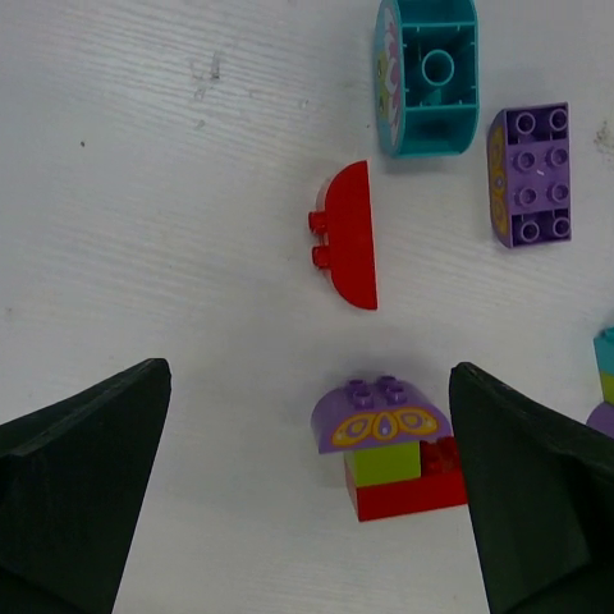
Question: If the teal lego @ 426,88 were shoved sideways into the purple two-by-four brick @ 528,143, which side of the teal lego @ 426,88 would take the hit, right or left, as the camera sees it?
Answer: right

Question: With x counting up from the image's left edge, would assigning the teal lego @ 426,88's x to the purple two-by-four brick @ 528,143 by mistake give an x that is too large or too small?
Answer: too small

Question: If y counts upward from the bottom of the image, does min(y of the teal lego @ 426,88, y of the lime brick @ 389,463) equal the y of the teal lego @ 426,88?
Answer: no

